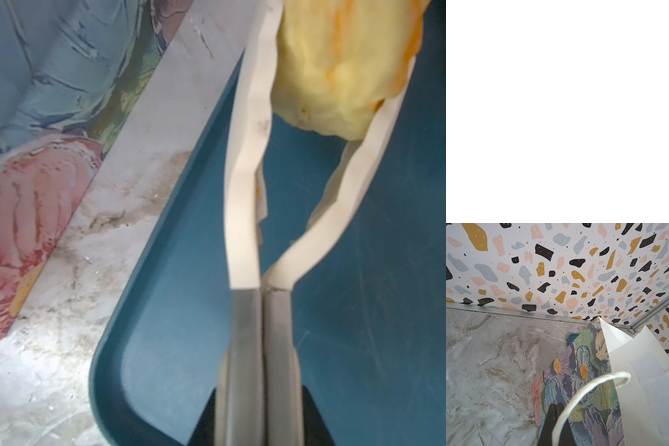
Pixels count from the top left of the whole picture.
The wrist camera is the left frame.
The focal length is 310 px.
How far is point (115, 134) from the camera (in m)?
0.152
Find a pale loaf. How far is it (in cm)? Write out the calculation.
Location: (347, 78)
Edge pixels: (278, 35), (418, 49)
Size in the image = √((418 − 278)² + (49 − 35)²) = 141 px
True size ≈ 3.8 cm
Distance from the camera = focal length × true size ÷ size in the image = 310 × 3.8 ÷ 141 = 8.4 cm
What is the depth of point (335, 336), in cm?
14.8
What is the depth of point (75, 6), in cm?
9.6
